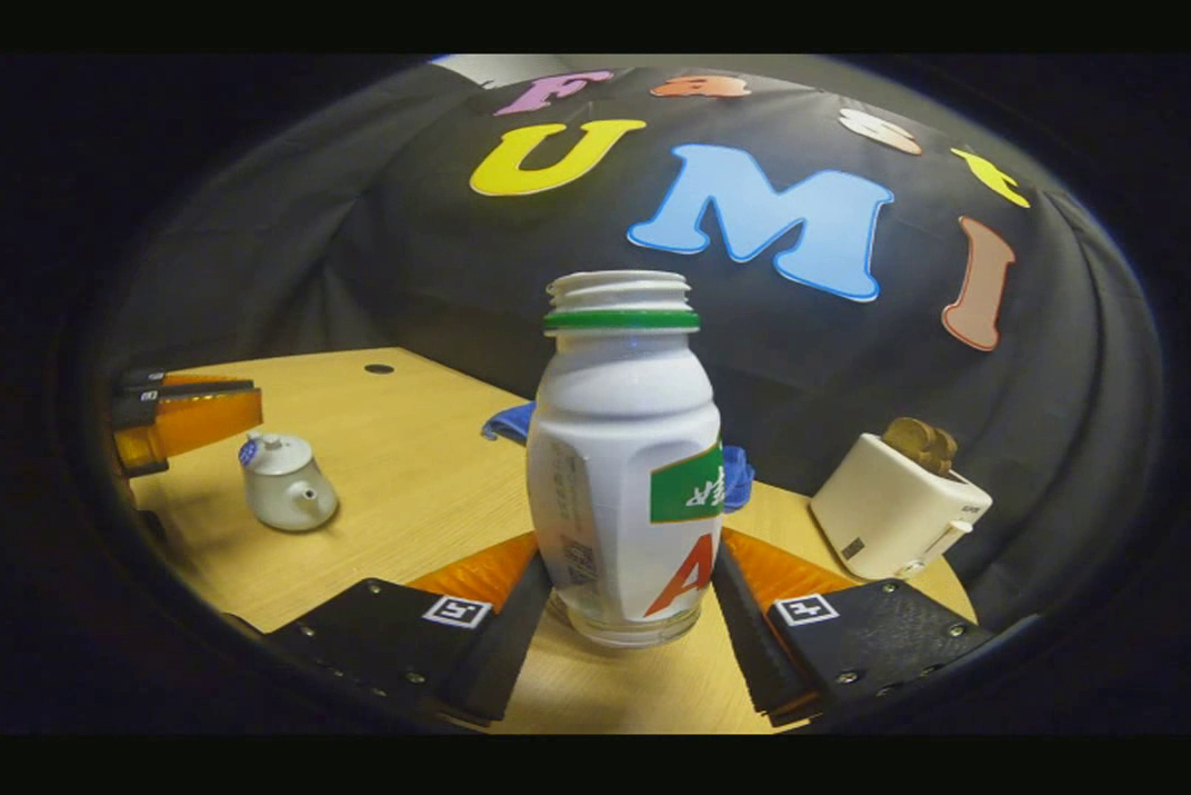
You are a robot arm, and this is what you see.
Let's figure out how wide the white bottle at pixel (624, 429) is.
5.1 centimetres
